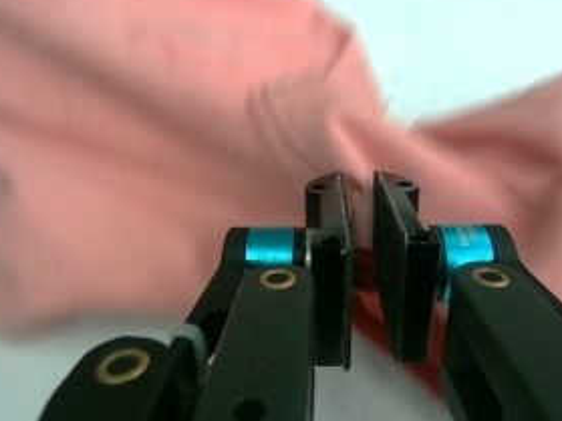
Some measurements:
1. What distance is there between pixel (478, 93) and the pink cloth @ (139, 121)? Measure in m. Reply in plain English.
Measured in 3D, the distance from pixel (478, 93) to the pink cloth @ (139, 121) is 0.161 m.
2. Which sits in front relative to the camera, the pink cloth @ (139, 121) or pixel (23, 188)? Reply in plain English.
From the camera's viewpoint, the closer of the pink cloth @ (139, 121) and pixel (23, 188) is pixel (23, 188).
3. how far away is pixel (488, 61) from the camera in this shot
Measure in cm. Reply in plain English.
The range from the camera to pixel (488, 61) is 23.0 cm.
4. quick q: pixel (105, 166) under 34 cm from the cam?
yes
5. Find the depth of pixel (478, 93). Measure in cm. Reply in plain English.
The camera sees pixel (478, 93) at a depth of 21.4 cm.
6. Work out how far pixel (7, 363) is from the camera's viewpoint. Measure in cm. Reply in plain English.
Seen from the camera, pixel (7, 363) lies at a depth of 13.3 cm.
